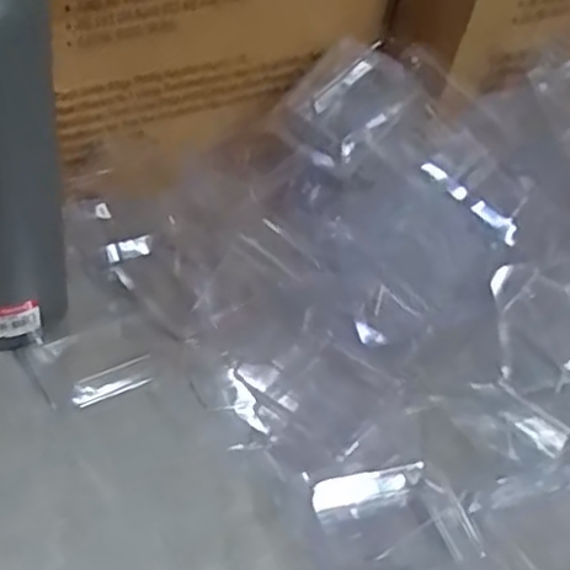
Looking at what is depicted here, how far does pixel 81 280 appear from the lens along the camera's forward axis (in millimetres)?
515

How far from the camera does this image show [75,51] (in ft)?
1.667

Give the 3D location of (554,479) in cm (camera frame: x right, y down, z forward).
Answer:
(14.7, 11.1, 46.3)

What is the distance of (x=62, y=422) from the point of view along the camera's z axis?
444 millimetres

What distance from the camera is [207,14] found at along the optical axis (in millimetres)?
547

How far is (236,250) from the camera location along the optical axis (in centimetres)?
48.9

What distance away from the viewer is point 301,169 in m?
0.571

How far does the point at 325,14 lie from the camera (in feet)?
1.955

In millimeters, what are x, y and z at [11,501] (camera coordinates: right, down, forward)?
(-149, 118, 402)

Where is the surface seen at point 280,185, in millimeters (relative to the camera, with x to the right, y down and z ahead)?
(-7, -66, 568)

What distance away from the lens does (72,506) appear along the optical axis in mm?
406

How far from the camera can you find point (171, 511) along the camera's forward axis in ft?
1.353

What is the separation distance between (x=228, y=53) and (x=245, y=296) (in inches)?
7.11

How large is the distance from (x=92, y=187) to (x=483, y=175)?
10.40 inches
